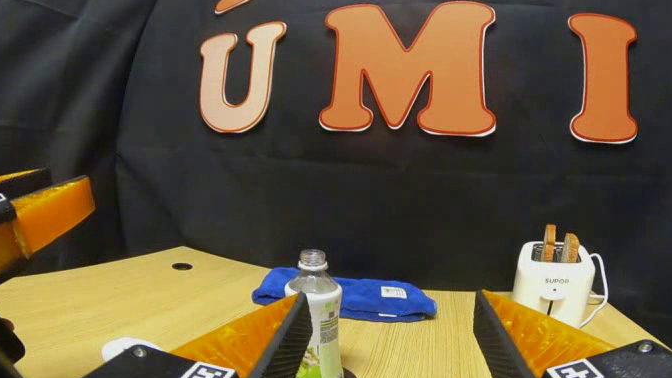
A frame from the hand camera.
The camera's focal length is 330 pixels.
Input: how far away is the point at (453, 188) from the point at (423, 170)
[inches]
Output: 3.0 inches
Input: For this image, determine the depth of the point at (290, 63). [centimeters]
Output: 78.9 centimeters
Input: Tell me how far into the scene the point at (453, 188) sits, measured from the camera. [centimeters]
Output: 63.6 centimeters
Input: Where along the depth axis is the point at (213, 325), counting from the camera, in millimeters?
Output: 528 millimeters
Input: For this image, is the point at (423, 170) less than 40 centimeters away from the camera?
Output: No
